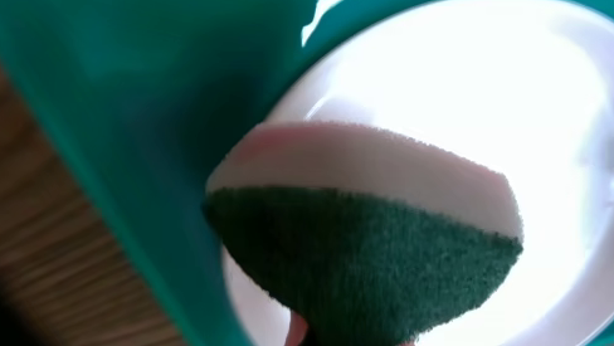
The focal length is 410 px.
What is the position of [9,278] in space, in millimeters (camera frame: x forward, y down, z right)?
(176, 44, -121)

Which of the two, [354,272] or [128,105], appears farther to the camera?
[128,105]

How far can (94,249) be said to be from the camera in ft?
0.569

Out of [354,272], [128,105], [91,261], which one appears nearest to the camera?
[354,272]

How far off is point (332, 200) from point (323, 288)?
16 millimetres

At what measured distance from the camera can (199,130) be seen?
155 millimetres

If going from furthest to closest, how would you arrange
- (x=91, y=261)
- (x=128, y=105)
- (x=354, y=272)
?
(x=91, y=261)
(x=128, y=105)
(x=354, y=272)

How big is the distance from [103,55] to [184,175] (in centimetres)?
4.8

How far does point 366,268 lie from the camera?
64mm

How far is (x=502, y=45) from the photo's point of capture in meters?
0.147

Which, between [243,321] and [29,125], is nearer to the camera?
[29,125]

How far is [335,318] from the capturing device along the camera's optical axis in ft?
0.223

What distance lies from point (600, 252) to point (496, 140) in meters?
0.087

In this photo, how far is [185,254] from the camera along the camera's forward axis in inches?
6.71

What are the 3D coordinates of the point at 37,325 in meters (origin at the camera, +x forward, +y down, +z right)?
(0.186, 0.067, -0.118)

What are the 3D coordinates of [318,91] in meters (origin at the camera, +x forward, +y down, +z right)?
(0.151, -0.030, 0.005)

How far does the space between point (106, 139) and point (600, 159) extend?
0.654 ft

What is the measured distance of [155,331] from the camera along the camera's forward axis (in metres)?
0.192

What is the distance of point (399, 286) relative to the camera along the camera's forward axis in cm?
6.5

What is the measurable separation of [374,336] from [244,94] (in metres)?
0.106

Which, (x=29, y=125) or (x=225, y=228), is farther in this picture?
(x=29, y=125)

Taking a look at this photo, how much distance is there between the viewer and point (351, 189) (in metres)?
0.061

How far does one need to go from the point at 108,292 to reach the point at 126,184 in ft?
0.190
